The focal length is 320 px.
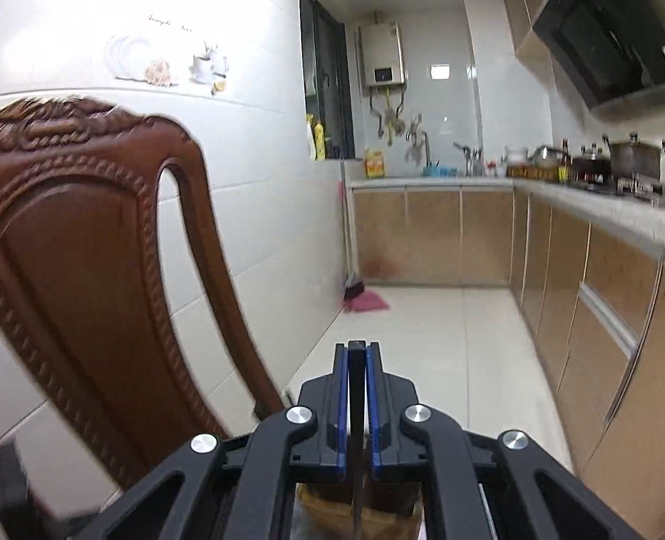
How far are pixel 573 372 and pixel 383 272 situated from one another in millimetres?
1634

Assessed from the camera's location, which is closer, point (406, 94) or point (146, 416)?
point (146, 416)

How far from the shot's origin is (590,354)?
666 millimetres

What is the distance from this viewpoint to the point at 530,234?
4.717 ft

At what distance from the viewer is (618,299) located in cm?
54.8

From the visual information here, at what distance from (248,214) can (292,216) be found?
12.72 inches

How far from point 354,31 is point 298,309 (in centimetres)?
236.3

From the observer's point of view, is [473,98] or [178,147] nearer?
[178,147]

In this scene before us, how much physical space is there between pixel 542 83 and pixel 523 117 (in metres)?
0.331

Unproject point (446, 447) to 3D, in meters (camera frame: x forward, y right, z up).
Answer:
(0.060, 0.025, -0.040)

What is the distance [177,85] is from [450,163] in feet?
6.861

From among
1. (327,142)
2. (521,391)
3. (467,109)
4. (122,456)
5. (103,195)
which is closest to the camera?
(122,456)

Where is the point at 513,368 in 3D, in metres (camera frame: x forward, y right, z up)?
(1.209, 0.813, -0.448)

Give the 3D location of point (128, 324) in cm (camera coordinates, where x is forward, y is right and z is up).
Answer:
(27.5, -21.3, -5.5)

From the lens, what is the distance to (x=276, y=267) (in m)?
1.290

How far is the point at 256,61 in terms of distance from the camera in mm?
1024

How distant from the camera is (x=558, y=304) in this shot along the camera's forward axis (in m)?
0.997

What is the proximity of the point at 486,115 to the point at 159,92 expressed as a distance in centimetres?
202.9

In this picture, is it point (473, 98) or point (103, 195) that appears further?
point (473, 98)

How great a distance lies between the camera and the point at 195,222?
1.247 ft

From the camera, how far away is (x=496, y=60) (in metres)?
1.648

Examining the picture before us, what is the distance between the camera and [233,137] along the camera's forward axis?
3.216 feet

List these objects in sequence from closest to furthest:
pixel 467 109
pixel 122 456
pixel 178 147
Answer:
pixel 122 456, pixel 178 147, pixel 467 109
